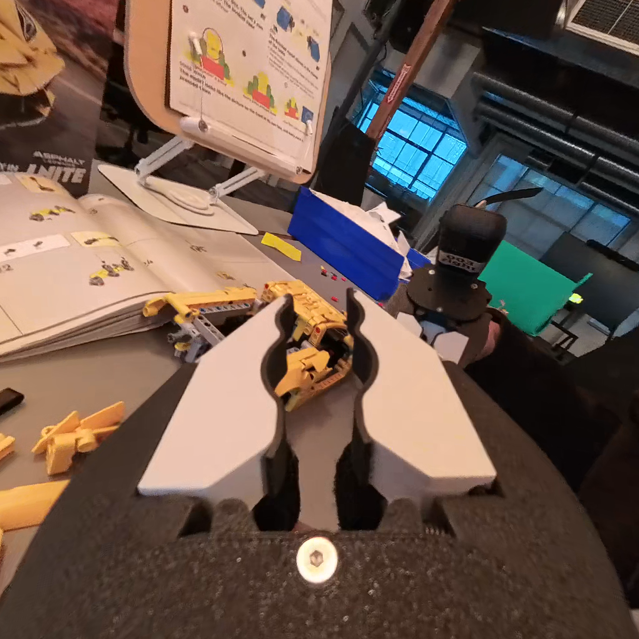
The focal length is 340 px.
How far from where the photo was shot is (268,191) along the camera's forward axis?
166.26 inches

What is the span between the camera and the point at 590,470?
0.34 metres

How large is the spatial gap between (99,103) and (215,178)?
11.759 feet

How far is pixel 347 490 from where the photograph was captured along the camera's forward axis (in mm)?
233

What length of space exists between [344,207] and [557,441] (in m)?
0.60

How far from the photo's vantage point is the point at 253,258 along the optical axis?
1.702 feet

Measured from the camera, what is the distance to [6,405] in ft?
0.56

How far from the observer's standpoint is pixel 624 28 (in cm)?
255.1

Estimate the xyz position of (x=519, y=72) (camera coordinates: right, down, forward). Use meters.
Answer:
(2.744, -3.388, 4.639)

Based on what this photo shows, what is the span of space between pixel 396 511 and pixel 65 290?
261 millimetres

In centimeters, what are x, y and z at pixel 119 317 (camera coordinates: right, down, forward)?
(-14.2, -0.1, 24.0)

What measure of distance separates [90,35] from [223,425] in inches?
17.07

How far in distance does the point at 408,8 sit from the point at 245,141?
19.949 feet

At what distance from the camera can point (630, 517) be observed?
274 millimetres

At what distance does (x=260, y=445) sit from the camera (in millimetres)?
71

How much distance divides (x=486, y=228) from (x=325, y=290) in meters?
0.35

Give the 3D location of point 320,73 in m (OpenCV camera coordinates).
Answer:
(0.002, -0.413, 0.574)

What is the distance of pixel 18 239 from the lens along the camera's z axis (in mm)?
251
